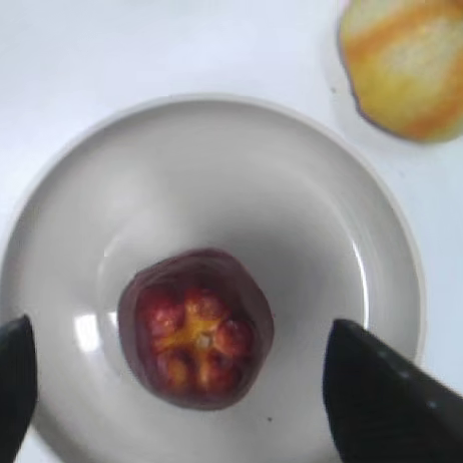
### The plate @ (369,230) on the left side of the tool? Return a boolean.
False

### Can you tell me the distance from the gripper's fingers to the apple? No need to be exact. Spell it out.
Six centimetres.

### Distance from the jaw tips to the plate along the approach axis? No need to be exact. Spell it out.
Fifteen centimetres.

